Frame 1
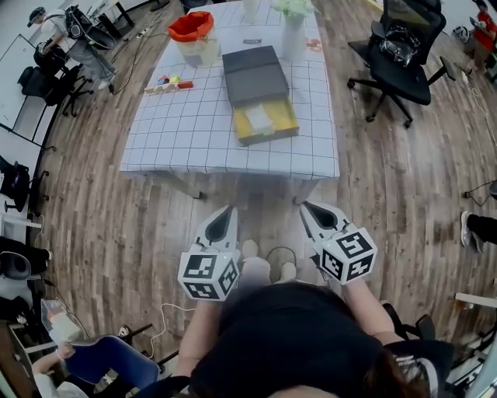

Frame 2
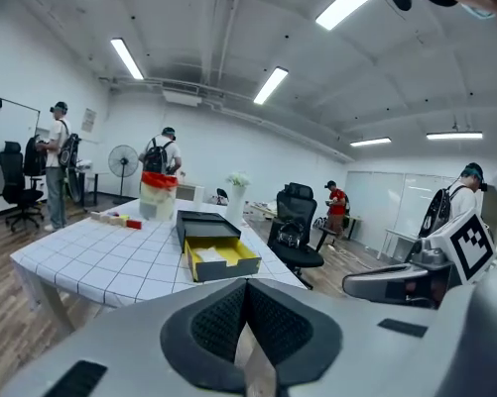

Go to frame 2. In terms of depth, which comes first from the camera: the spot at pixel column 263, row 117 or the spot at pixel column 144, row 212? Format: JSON {"result": "spot at pixel column 144, row 212"}
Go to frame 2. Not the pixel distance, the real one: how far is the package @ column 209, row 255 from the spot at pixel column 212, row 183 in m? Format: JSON {"result_m": 3.70}
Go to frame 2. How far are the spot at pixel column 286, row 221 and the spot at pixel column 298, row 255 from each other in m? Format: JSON {"result_m": 0.45}
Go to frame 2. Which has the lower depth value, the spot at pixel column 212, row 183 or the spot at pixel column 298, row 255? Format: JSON {"result": "spot at pixel column 298, row 255"}
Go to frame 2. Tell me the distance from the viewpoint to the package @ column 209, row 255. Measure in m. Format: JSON {"result_m": 0.44}
